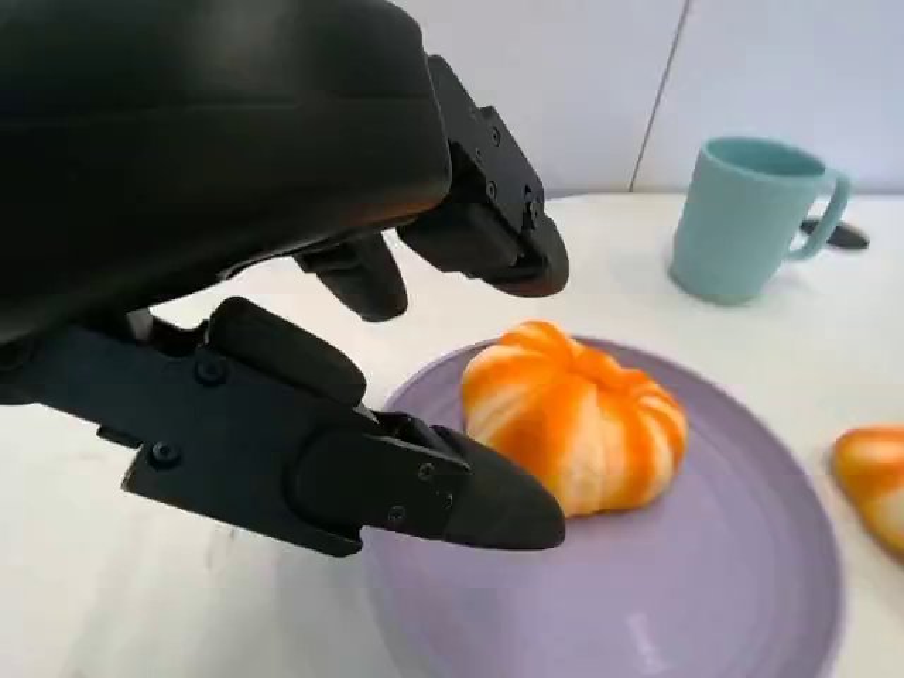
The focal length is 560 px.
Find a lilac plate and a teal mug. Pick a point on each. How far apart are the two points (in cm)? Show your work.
Lilac plate: at (714, 582), depth ~ 23.0 cm
Teal mug: at (754, 187), depth ~ 34.7 cm
Difference across the image ~ 21.4 cm
Depth difference = 34.7 - 23.0 = 11.7 cm
Distance = sqrt(difference across the image**2 + depth difference**2) = sqrt(21.4**2 + 11.7**2) = 24.4 cm
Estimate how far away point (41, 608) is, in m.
0.213
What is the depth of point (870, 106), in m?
0.516
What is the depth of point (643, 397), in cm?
25.6
